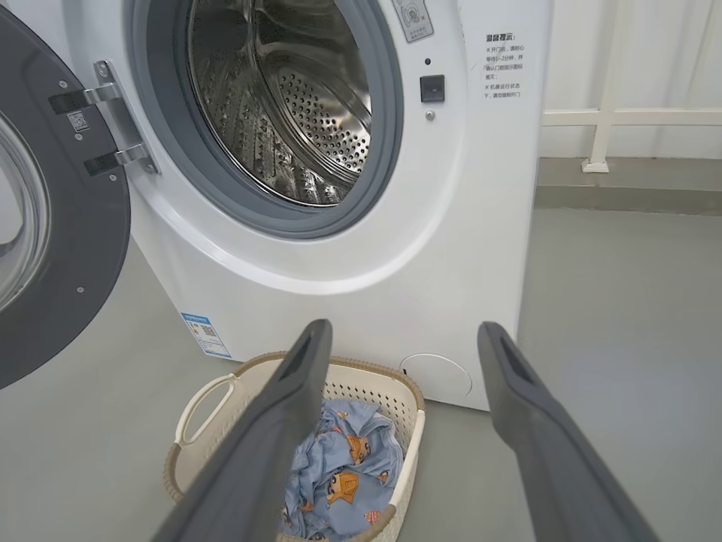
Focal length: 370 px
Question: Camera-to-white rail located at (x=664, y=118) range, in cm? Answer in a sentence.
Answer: In camera coordinates, the white rail located at (x=664, y=118) has a depth of 87.2 centimetres.

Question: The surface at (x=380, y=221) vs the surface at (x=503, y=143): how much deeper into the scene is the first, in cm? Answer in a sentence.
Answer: Depth-wise, the surface at (x=380, y=221) exceeds the surface at (x=503, y=143) by 11.6 centimetres.

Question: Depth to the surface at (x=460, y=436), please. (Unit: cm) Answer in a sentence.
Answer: The distance from the camera to the surface at (x=460, y=436) is 52.1 centimetres.

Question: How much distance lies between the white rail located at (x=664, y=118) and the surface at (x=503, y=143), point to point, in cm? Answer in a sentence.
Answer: The real-world distance between the white rail located at (x=664, y=118) and the surface at (x=503, y=143) is approximately 91.1 centimetres.

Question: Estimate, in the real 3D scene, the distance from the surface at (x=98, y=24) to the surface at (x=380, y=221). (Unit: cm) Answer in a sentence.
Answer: The segment joining the surface at (x=98, y=24) and the surface at (x=380, y=221) has a length of 36.6 centimetres.

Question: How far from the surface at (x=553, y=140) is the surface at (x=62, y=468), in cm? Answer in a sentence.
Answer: The Euclidean distance from the surface at (x=62, y=468) to the surface at (x=553, y=140) measures 132.3 centimetres.

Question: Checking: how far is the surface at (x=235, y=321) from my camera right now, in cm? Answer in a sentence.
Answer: The surface at (x=235, y=321) appears at a camera distance of 62.5 centimetres.

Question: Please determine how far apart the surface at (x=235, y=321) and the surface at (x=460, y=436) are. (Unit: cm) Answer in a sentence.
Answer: The surface at (x=235, y=321) and the surface at (x=460, y=436) are 39.3 centimetres apart.

